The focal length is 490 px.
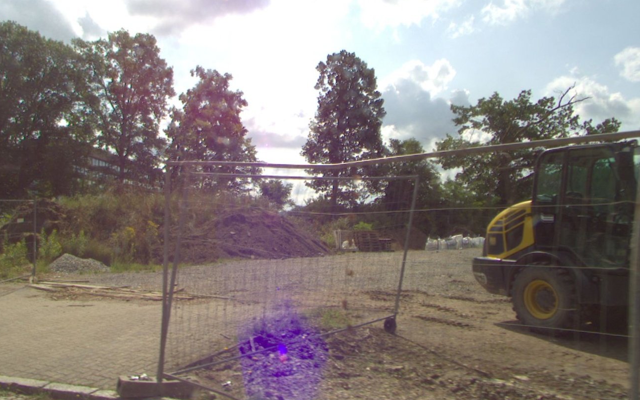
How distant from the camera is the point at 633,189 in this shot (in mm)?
6264

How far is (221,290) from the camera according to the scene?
984 centimetres

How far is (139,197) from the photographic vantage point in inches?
823

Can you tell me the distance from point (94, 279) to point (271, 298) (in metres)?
5.38

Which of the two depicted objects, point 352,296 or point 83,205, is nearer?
point 352,296

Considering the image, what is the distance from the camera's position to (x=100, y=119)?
62230mm

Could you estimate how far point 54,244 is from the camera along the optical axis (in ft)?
49.8

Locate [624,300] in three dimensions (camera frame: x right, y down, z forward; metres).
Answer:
(3.70, 1.19, 6.36)

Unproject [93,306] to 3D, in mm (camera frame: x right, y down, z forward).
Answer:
(-3923, 1776, 8017)

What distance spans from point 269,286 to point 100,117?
6160 centimetres

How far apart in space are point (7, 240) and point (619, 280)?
17.1 m

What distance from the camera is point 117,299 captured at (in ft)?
29.1

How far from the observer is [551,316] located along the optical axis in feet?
22.6

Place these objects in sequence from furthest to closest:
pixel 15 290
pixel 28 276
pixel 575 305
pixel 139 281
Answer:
pixel 28 276 → pixel 139 281 → pixel 15 290 → pixel 575 305

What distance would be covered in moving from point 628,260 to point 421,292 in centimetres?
487

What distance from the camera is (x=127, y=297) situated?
908 cm

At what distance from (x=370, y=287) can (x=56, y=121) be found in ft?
228

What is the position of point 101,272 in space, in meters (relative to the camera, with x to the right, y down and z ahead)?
(-6.32, 2.00, 13.47)

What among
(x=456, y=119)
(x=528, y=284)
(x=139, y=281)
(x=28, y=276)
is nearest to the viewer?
(x=528, y=284)

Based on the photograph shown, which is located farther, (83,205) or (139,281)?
(83,205)

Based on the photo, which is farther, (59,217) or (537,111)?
(537,111)

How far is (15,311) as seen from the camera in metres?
7.49

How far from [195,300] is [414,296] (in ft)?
14.2
